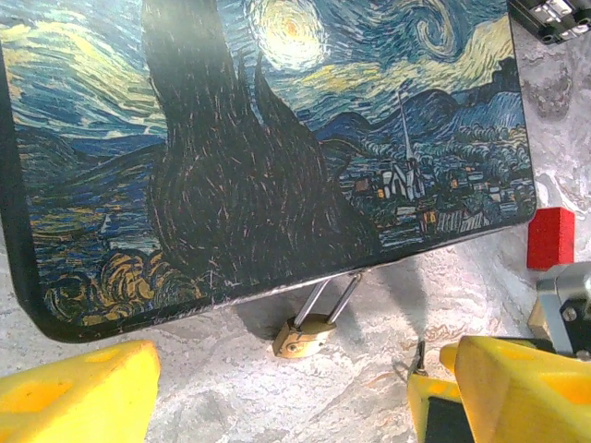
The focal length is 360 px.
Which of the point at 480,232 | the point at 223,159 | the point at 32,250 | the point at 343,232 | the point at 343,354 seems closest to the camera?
the point at 32,250

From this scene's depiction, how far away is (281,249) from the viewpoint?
122 mm

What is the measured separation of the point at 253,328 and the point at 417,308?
0.461ft

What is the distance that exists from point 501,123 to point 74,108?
188mm

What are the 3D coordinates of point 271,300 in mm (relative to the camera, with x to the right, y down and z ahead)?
(-13, 46, 212)

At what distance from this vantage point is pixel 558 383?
6.9cm

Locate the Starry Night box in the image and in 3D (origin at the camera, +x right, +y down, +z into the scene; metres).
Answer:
(278, 138), at (-0.005, -0.028, 0.122)

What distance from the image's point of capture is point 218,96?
0.11 meters

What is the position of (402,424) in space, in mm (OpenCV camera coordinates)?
(79, 148, 262)

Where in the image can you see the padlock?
(305, 335)

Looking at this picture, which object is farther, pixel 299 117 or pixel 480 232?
pixel 480 232

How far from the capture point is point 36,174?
8.7cm

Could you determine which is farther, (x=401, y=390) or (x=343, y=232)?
(x=401, y=390)

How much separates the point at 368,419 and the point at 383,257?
0.16 m

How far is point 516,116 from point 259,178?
153mm

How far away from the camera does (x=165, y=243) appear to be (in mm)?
103

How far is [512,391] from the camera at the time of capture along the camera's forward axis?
2.74 inches

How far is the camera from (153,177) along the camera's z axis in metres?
0.10

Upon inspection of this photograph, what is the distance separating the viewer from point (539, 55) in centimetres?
37.8
